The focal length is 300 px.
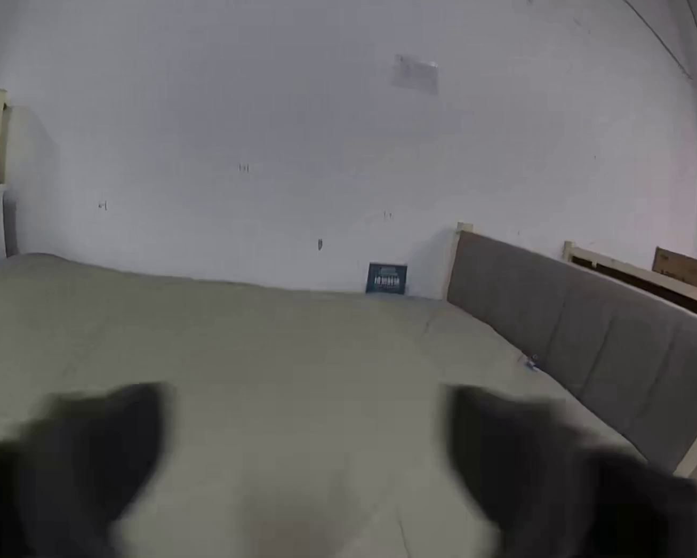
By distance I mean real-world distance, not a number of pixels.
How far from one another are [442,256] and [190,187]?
3.723ft

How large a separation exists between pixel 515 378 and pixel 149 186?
1412 millimetres

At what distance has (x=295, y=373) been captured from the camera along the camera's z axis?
2.108 feet

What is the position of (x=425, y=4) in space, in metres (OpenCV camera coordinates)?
(0.416, -1.257, 0.998)

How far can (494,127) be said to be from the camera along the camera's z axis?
1.23 meters

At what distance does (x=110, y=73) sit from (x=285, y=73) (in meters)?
0.79

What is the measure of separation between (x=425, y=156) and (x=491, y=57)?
680mm

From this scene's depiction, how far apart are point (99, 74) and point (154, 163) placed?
54.0 cm

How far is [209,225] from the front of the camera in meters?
1.11

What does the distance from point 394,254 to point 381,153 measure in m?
0.43

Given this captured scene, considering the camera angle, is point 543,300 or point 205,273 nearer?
point 543,300

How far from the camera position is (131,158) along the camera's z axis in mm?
955

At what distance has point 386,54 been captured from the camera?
104.8 cm

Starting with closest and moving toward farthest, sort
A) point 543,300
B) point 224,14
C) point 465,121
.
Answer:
point 543,300 → point 224,14 → point 465,121

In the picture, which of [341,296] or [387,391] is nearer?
[387,391]

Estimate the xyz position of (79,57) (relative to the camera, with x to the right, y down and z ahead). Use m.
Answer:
(-1.194, -0.986, 0.726)

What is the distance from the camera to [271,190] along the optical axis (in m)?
1.12

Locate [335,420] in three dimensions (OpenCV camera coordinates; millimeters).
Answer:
(-19, 260, 523)

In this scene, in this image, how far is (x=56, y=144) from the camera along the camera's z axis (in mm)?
834

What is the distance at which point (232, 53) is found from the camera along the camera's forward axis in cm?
91.8

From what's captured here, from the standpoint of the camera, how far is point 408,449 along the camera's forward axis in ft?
1.55

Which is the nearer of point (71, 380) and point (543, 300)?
point (71, 380)

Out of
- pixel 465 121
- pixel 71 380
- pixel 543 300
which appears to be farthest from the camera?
pixel 465 121
